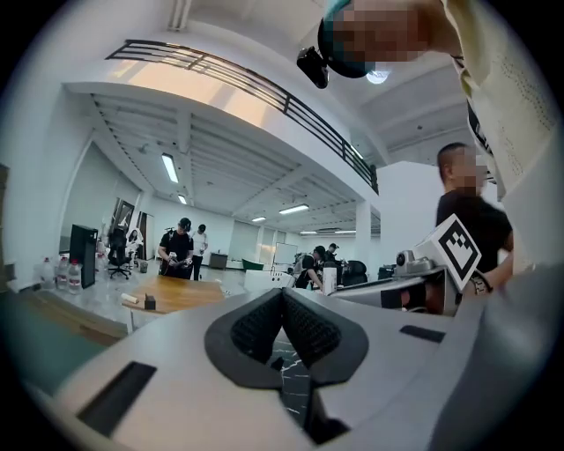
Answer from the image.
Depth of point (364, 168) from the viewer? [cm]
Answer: 328.9
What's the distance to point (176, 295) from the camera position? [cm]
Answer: 113.5
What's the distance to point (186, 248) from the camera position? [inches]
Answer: 72.1
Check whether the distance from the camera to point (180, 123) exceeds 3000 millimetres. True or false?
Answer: False.
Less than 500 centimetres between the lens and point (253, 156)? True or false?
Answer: True.
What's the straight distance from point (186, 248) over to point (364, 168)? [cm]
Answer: 458.7
